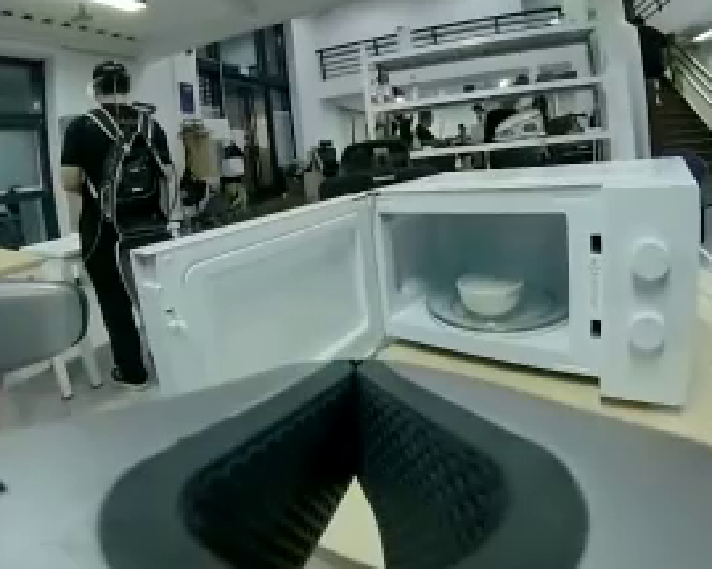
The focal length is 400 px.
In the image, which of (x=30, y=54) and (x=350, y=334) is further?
(x=30, y=54)

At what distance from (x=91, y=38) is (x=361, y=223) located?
5.01m

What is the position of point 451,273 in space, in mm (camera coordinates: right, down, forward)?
(192, -17, 814)

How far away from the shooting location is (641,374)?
0.41 m

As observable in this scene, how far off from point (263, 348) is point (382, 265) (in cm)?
24.6

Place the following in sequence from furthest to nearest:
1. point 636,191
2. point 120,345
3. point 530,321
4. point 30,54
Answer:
1. point 30,54
2. point 120,345
3. point 530,321
4. point 636,191

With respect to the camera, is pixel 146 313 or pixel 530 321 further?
pixel 530 321

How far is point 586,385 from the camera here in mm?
492

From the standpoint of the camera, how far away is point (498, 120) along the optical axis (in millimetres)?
3213

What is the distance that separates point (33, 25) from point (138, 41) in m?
1.44

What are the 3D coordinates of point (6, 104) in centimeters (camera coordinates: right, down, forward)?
(-377.0, -163.3, 316.7)

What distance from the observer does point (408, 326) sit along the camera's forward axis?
66.1 centimetres

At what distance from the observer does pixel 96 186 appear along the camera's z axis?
1647 millimetres

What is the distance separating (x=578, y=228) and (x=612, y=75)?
3348 millimetres

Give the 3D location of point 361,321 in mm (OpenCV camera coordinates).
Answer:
(8, 58, 641)

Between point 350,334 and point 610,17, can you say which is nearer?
point 350,334

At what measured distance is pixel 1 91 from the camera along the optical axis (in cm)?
307.7

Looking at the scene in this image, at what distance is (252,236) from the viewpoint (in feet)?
1.45

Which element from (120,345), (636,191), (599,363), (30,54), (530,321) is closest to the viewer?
(636,191)

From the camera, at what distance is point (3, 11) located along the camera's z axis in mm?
2506

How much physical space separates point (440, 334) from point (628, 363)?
10.69 inches

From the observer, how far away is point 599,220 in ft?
1.34

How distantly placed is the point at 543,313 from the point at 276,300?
398 mm
